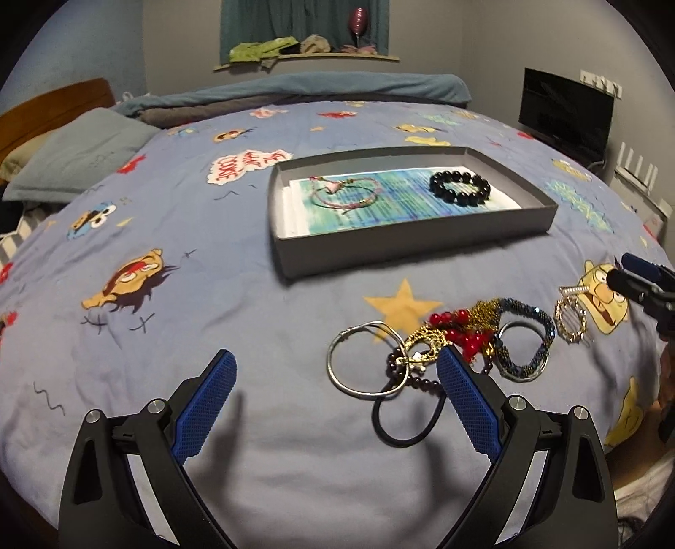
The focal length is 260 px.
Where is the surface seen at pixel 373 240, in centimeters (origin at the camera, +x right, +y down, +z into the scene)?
(2.5, -2.7, 18.1)

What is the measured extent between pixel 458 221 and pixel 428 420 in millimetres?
145

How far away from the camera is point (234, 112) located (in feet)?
2.955

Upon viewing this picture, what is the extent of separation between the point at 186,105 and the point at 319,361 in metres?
1.278

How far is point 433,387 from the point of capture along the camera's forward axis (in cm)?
13.7

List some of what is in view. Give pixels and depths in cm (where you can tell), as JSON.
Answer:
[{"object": "grey tray", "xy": [414, 243], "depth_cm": 19.2}, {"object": "pink cord bracelet", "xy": [344, 192]}, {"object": "gold bracelet", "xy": [571, 323]}, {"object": "folded blanket", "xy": [295, 91], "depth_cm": 93.4}, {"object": "dark blue beaded bracelet", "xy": [527, 338]}, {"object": "black bead bracelet", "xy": [460, 188]}]

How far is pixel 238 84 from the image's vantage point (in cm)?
89.1

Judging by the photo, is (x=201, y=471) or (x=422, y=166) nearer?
(x=201, y=471)

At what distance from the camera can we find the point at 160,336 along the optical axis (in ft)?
0.484

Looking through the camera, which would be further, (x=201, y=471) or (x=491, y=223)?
(x=491, y=223)

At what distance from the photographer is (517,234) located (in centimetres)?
21.1

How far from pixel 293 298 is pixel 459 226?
139mm

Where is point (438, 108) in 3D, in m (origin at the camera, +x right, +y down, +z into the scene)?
(0.445, -0.752, 0.901)

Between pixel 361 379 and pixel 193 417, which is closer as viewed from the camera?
pixel 193 417

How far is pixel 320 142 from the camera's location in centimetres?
46.9

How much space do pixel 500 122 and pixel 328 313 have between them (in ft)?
3.856

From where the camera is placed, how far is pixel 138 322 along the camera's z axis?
6.08 inches

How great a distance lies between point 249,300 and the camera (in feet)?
0.575
